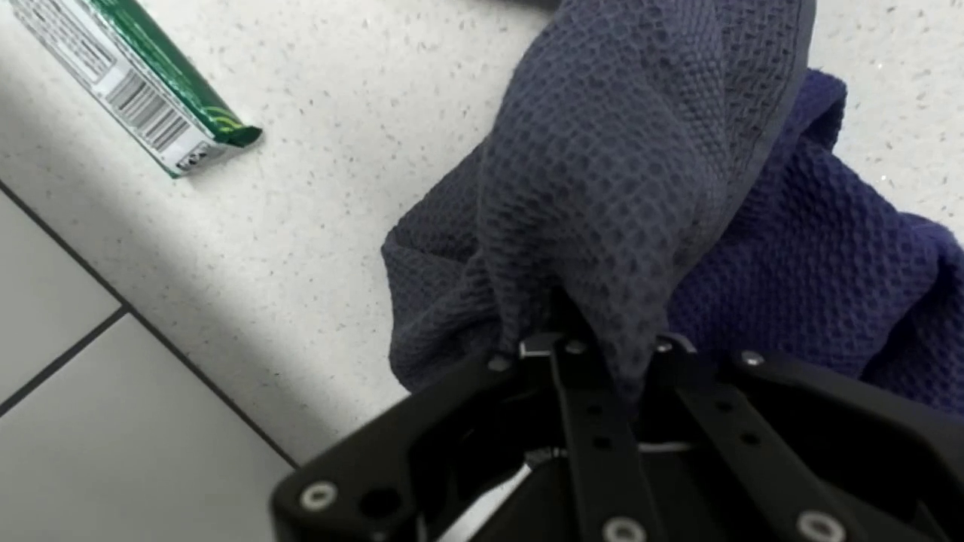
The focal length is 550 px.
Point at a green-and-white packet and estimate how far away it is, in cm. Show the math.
Pixel: (162, 98)
Opposite edges: (99, 103), (167, 36)
Size in the image = √((167 − 99)² + (103 − 36)²) = 95 px
Real size ≈ 4.3 cm
Distance = focal length × real size ÷ size in the image = 550 × 4.3 ÷ 95 = 24.9 cm
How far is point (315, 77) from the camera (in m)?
0.254
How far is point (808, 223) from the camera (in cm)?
16.0
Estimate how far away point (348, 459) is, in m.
0.090
